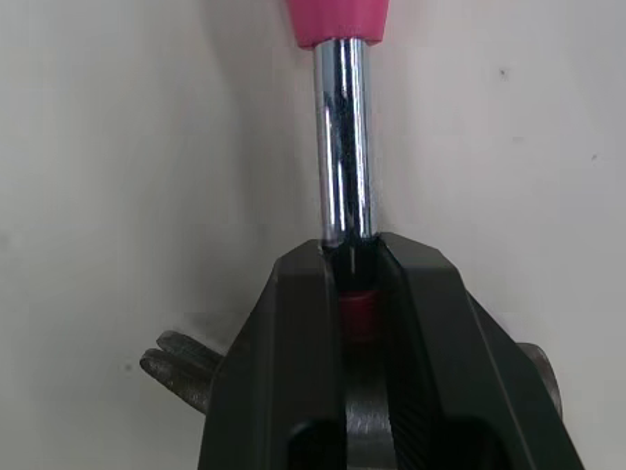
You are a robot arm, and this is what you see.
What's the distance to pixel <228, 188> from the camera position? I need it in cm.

About 10.5 cm

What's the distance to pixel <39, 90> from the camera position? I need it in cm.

About 10.3 cm

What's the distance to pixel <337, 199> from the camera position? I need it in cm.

About 9.2 cm

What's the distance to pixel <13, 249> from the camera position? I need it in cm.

About 10.7 cm

